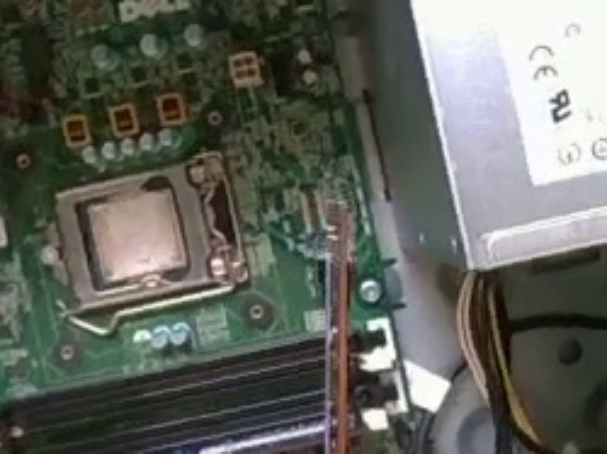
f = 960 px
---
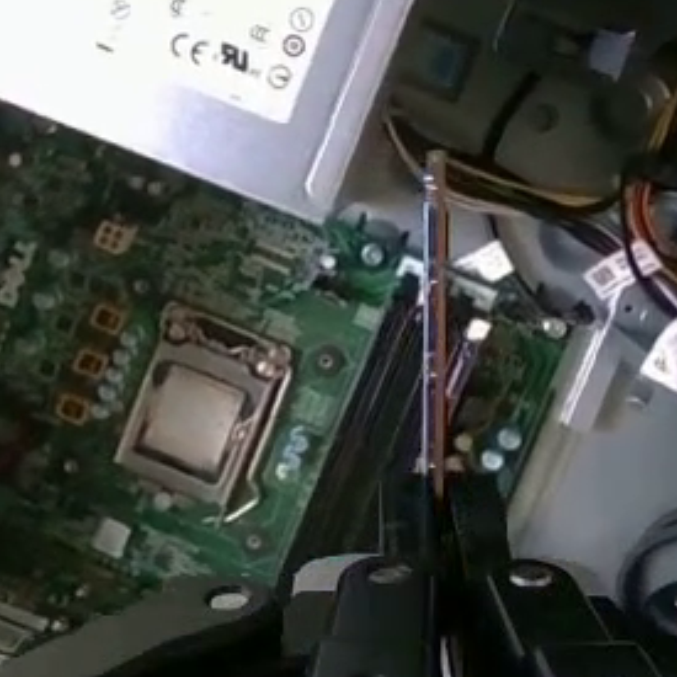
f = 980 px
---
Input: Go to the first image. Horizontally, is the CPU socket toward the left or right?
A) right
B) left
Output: B
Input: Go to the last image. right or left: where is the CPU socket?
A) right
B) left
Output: B
